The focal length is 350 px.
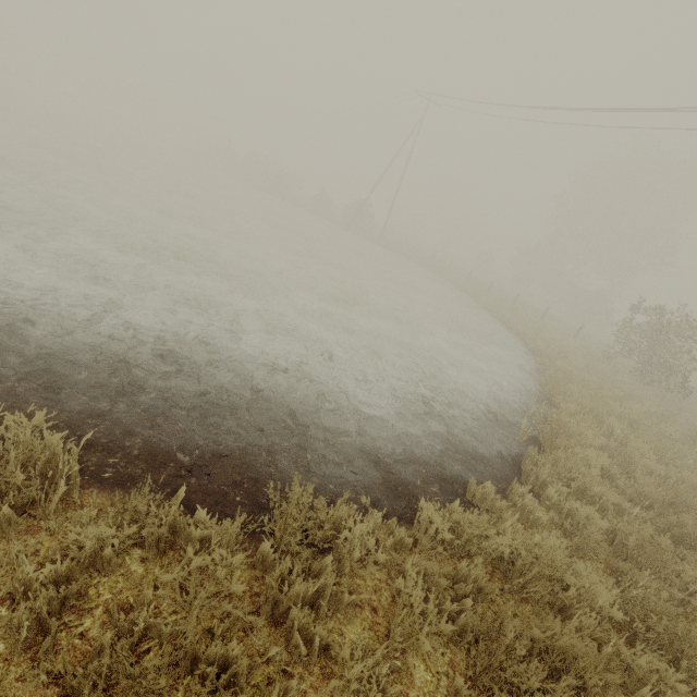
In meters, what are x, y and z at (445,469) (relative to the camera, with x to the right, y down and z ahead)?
(1.39, 1.73, 4.97)

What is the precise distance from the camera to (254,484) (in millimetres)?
3506

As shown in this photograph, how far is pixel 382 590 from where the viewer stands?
3.00 meters

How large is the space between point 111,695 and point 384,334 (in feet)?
28.3

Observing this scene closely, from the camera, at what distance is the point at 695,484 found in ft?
22.2

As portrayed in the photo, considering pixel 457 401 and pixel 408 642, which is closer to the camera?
pixel 408 642

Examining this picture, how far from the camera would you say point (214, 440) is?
3838 mm

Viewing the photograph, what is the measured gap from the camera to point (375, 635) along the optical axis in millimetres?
2666

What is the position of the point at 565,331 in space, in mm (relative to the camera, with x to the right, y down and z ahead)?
(12956, -1007, 20781)

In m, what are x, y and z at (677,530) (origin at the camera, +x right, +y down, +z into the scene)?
(4.61, 2.55, 4.88)

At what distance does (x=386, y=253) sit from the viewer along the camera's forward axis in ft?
93.9

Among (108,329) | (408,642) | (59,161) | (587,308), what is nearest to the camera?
(408,642)

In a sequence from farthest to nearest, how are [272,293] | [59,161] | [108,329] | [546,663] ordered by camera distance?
1. [59,161]
2. [272,293]
3. [108,329]
4. [546,663]

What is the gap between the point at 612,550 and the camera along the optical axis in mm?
4695

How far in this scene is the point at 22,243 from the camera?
651cm

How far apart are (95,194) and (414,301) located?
41.5 ft

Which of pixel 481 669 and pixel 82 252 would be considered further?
pixel 82 252

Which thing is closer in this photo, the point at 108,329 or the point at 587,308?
the point at 108,329

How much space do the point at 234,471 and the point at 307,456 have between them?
906mm

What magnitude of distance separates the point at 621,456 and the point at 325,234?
73.8 feet
